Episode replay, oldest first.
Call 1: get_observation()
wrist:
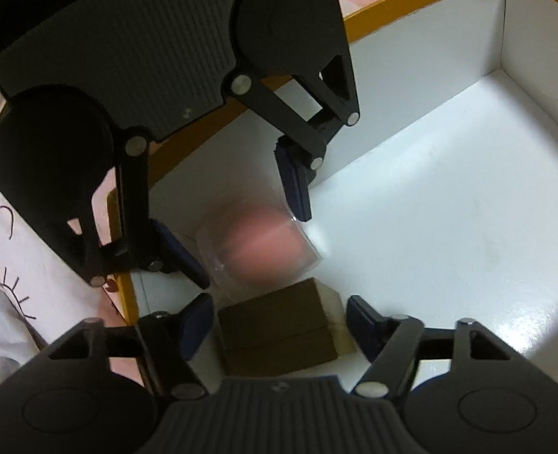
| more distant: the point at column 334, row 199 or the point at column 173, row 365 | the point at column 334, row 199 |
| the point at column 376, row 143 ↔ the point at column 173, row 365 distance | 18.3 centimetres |
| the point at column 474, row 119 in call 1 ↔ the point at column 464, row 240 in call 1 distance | 9.0 centimetres |
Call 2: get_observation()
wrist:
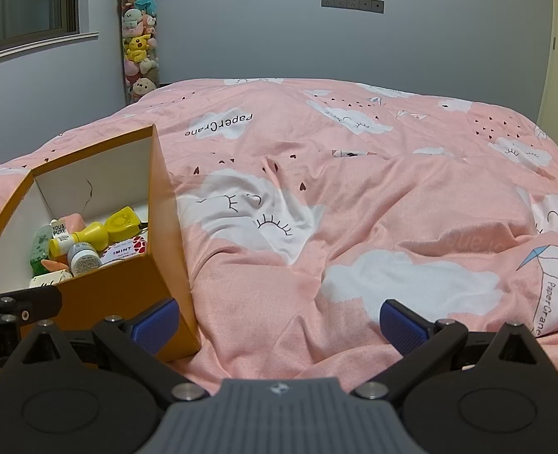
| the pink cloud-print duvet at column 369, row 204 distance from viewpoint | 38.2 centimetres |
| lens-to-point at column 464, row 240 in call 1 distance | 16.4 centimetres |
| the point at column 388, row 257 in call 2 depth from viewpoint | 24.9 centimetres |
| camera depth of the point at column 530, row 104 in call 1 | 16.3 centimetres |
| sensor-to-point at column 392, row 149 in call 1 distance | 19.7 centimetres |
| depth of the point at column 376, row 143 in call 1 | 19.8 centimetres |
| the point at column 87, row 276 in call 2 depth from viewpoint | 15.9 centimetres |
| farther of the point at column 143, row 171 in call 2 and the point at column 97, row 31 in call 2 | the point at column 97, row 31 in call 2 |
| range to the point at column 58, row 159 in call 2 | 36.1 centimetres |
